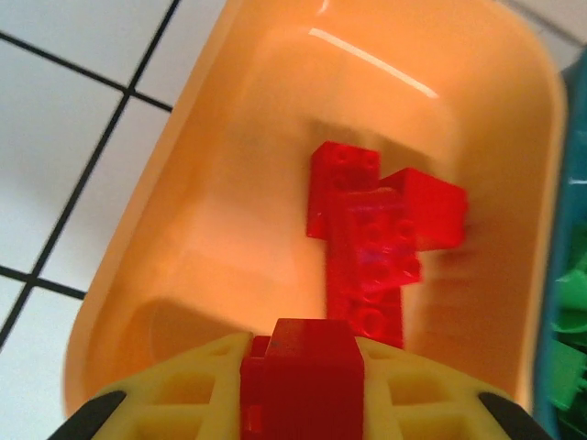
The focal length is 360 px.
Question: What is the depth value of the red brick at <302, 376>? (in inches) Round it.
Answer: about 3 inches

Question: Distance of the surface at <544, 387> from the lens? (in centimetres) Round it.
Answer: about 14 centimetres

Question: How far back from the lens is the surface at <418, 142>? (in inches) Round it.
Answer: about 9 inches

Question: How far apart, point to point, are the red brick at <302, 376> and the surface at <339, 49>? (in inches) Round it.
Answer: about 8 inches

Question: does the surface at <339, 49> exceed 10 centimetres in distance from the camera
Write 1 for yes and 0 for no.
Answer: 1

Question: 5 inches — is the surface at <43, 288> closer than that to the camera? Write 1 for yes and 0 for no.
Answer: 0

